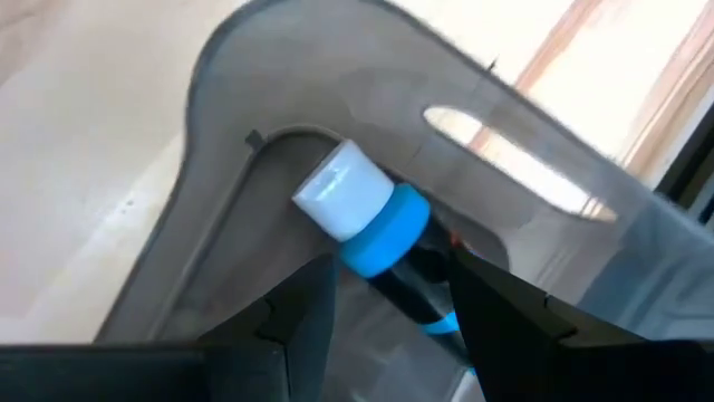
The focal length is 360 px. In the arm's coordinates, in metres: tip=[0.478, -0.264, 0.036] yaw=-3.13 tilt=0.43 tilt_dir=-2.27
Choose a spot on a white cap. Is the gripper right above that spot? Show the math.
White cap: at (359, 207)
Going straight down, the gripper lands at: (395, 260)
Offset right in the image ≈ -0.011 m
Offset up in the image ≈ 0.017 m
Image right, in the arm's axes = (cos(yaw), sin(yaw)) = (cos(-3.13), sin(-3.13)) = (-1.000, -0.012)
Image up, in the arm's axes = (-sin(yaw), cos(yaw)) = (0.012, -1.000)
Move = offset right × image right + offset up × image up = -0.011 × (-1.000, -0.012) + 0.017 × (0.012, -1.000) = (0.011, -0.017) m
Goal = tip + move = (0.478, -0.264) + (0.011, -0.017) = (0.489, -0.281) m
Length of the move = √(0.011² + (-0.017)²) = 0.02025 m
Lined up (within 0.02 m)? 0.02025 ≥ 0.02, so no
